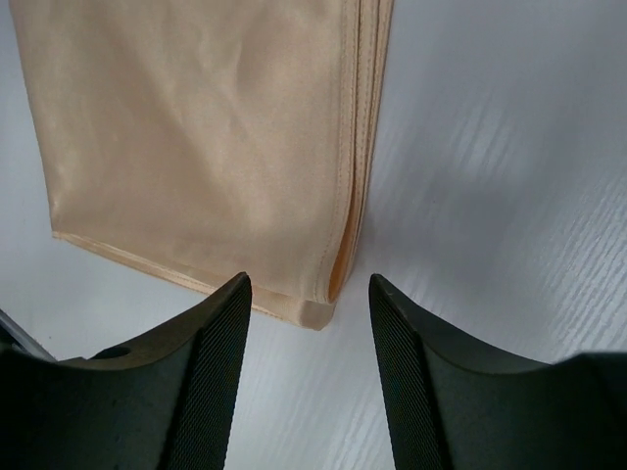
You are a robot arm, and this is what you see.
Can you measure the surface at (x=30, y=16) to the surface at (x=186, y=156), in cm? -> around 16.9 cm
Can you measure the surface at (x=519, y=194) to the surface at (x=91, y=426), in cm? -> around 15.2 cm
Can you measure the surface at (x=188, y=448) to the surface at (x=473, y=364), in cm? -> around 5.8 cm
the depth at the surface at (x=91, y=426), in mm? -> around 49 mm
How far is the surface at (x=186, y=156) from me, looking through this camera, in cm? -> around 22.0 cm
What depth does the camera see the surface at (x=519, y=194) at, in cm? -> around 14.7 cm
